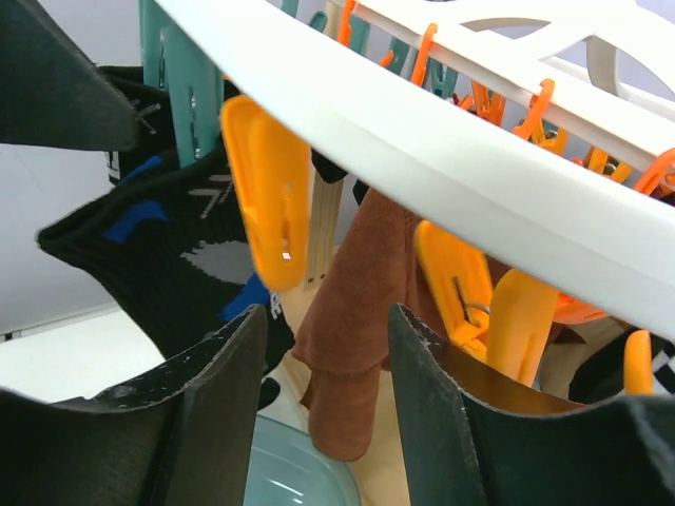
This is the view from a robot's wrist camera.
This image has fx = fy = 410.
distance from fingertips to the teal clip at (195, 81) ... 9.2 cm
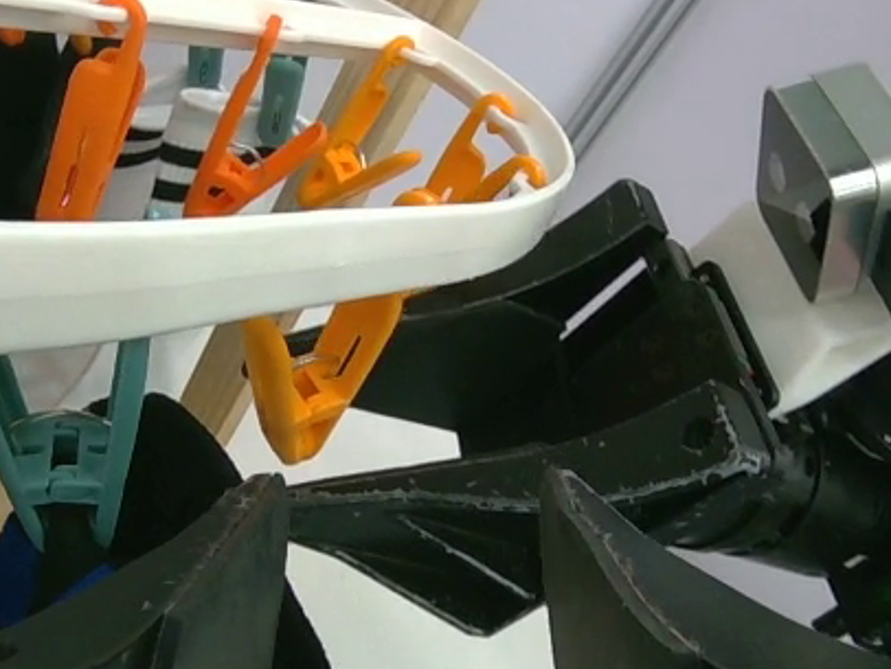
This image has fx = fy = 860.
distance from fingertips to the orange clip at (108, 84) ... 11.1 cm
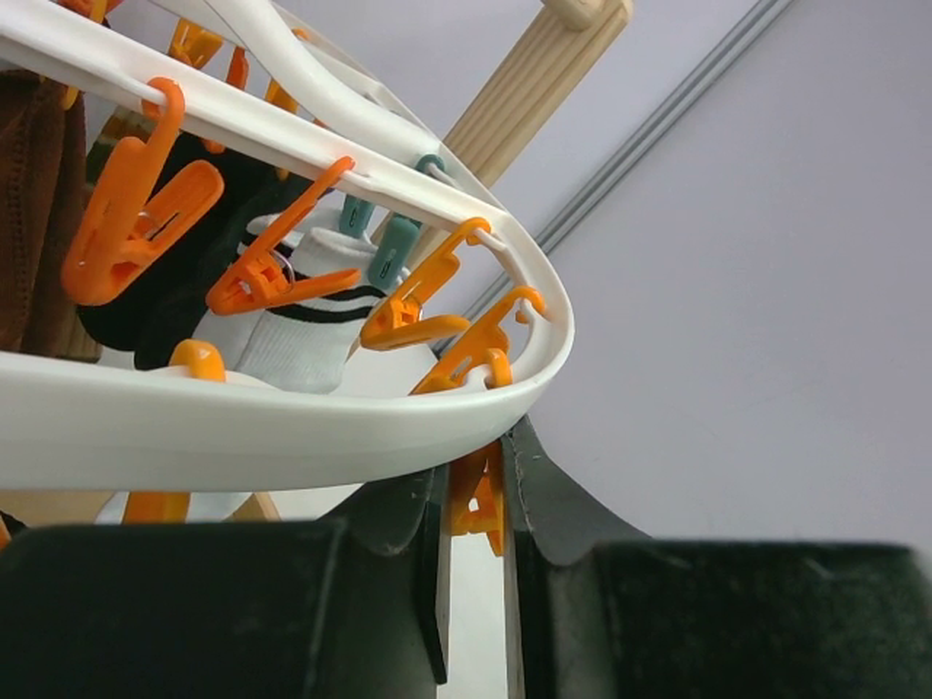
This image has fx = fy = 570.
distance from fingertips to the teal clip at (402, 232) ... 8.9 cm
